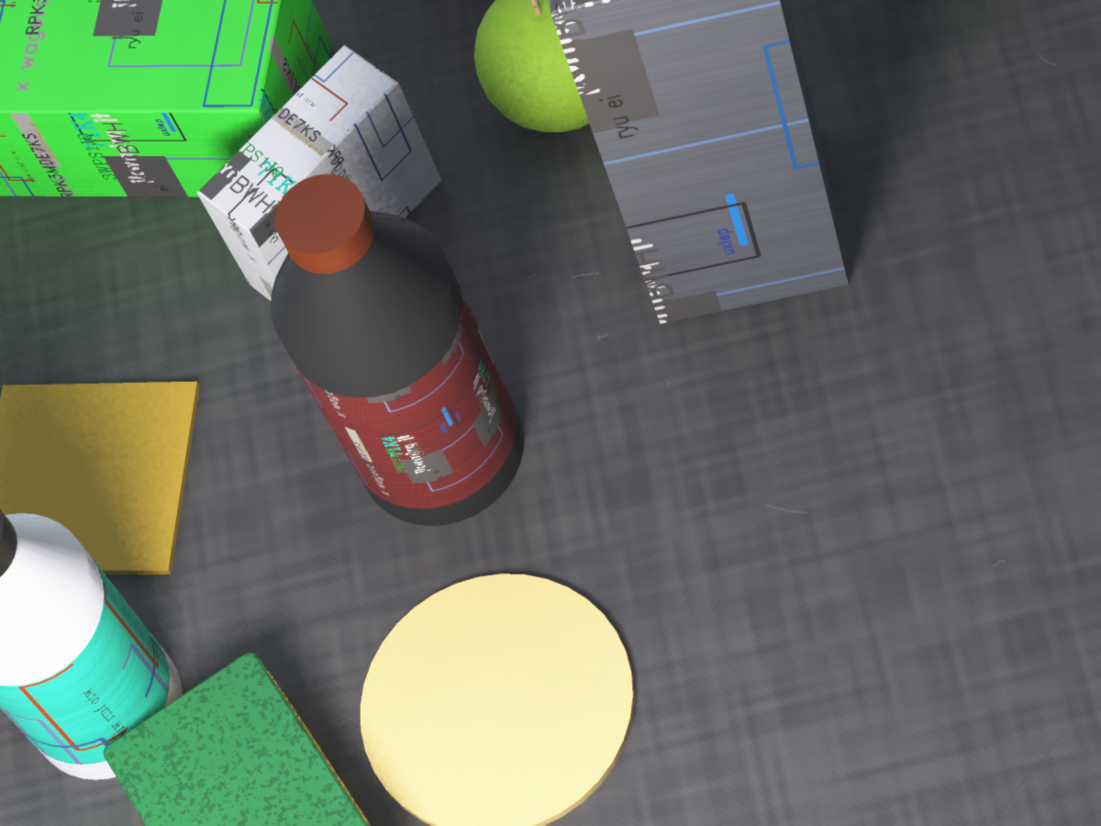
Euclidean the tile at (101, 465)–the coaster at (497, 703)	18.9 cm
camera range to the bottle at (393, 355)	105.3 cm
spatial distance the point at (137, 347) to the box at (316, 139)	12.1 cm
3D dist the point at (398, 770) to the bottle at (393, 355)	15.6 cm
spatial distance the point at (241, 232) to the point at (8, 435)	13.0 cm
